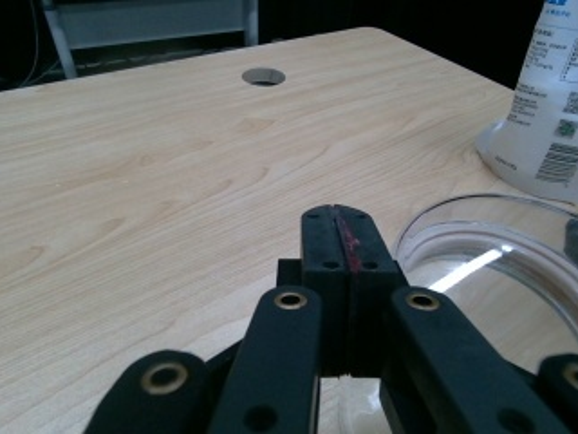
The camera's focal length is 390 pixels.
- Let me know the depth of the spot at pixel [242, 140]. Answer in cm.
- 35.0 centimeters
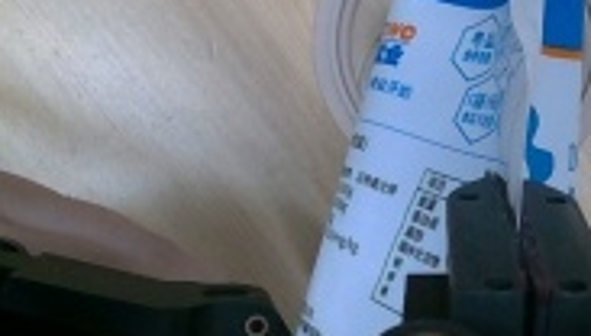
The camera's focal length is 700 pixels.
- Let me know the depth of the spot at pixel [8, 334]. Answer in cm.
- 14.7 centimeters
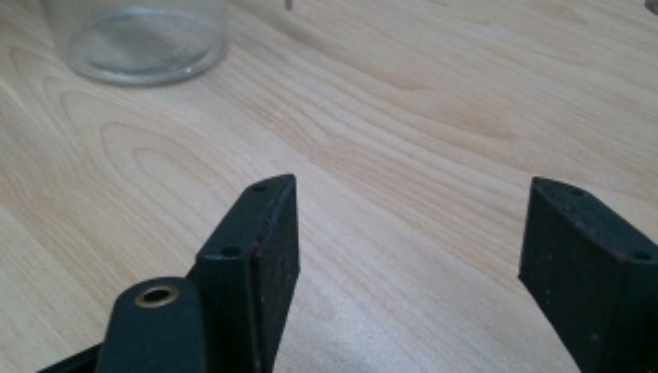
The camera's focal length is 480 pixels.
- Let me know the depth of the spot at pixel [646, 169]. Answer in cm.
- 20.6 centimeters
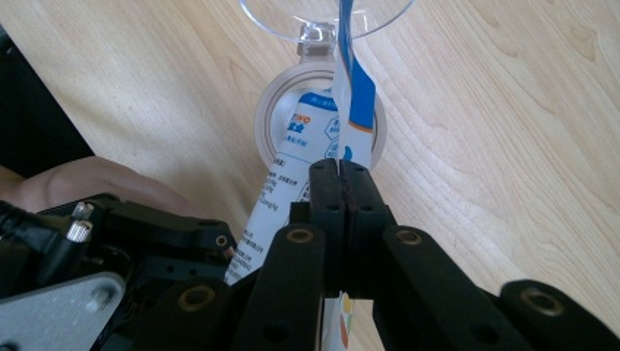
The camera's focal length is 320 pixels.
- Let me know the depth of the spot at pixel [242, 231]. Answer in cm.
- 27.7 centimeters
